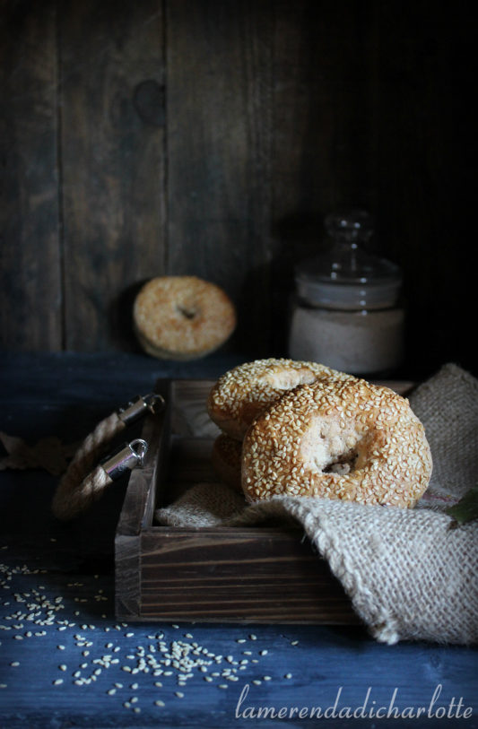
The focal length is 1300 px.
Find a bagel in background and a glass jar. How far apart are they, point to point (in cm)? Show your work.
Bagel in background: pixel (182, 317), depth ≈ 118.3 cm
Glass jar: pixel (348, 303), depth ≈ 108.1 cm
Difference in the image plane ≈ 14.2 cm
Depth difference = 118.3 − 108.1 = 10.2 cm
Straight-line distance = √(difference in the image plane² + depth difference²) = √(14.2² + 10.2²) = 17.5 cm
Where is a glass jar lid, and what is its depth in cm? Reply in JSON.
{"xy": [348, 269], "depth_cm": 110.6}
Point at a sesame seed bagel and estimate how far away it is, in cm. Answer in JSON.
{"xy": [337, 446], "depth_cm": 77.5}
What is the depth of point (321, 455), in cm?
77.4
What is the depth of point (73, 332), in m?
1.236
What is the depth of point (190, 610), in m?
0.725
